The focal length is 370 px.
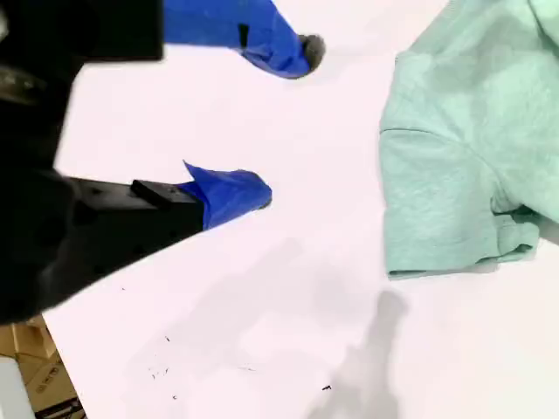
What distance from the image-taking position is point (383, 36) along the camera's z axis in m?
0.226

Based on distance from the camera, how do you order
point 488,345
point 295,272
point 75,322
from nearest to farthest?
point 488,345 < point 295,272 < point 75,322

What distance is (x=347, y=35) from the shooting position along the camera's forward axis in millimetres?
246

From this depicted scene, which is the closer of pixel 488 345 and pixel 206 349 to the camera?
pixel 488 345

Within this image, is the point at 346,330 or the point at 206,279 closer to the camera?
the point at 346,330

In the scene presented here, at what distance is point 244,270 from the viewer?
226 millimetres

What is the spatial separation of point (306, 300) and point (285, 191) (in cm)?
7.4

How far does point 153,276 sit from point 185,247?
38mm

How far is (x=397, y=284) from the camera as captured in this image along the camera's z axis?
16.7cm

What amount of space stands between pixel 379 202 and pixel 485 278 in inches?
2.37

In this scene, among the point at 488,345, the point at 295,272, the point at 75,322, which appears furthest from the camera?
the point at 75,322

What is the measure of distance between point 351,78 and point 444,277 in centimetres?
14.1

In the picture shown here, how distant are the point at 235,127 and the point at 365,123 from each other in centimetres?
11.3

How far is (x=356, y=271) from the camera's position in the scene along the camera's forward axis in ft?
0.594

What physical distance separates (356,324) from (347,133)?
0.375ft

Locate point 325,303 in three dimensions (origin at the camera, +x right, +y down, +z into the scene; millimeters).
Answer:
(13, 55, 185)

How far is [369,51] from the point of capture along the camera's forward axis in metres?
0.229

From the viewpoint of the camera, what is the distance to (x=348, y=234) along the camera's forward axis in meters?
0.191

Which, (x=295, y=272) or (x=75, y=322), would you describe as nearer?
(x=295, y=272)

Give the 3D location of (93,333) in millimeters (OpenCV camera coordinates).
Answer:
(-161, 113, 301)

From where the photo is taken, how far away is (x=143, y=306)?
0.273m

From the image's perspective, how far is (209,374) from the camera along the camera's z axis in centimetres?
21.5

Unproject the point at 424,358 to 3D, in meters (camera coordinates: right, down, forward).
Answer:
(0.050, 0.068, 0.151)
